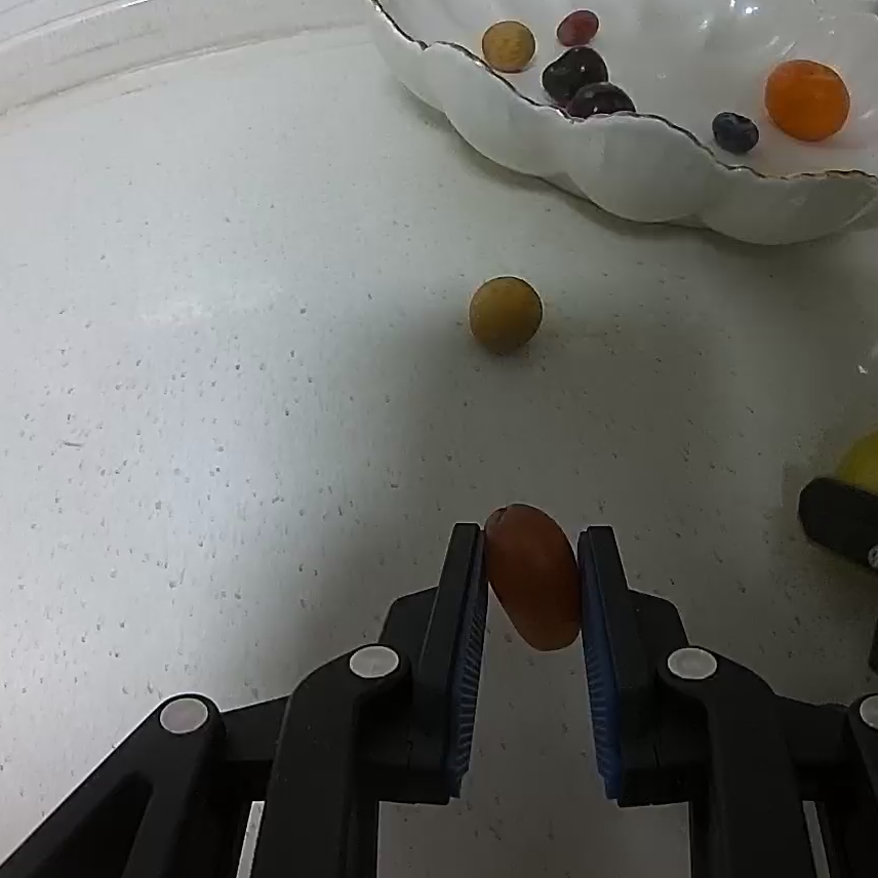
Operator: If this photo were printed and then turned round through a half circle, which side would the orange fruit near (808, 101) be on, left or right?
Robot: left
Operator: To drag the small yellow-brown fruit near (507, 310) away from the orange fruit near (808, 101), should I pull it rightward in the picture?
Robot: no
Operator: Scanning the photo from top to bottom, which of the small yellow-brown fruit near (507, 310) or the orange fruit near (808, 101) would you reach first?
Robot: the orange fruit
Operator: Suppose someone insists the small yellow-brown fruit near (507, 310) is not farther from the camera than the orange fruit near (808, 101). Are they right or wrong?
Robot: right
